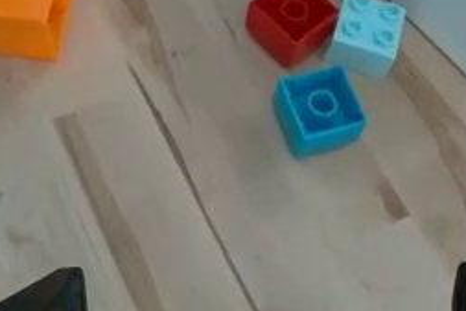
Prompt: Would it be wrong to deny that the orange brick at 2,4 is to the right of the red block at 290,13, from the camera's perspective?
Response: no

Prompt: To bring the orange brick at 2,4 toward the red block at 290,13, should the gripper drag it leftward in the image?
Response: no

